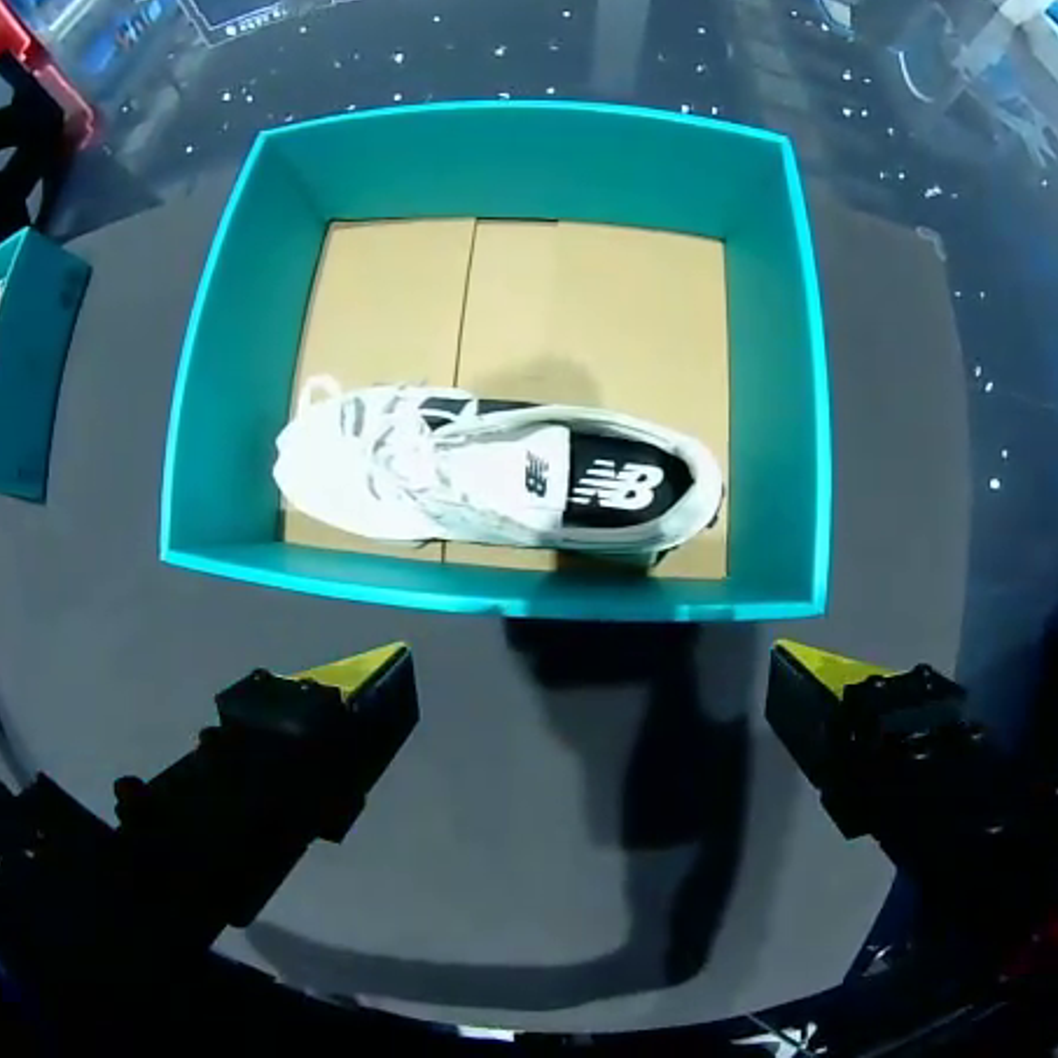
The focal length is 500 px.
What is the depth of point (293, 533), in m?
0.340
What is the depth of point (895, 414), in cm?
39.5
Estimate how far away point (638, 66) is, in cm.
41.3
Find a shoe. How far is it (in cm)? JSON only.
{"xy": [512, 477], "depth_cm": 26.2}
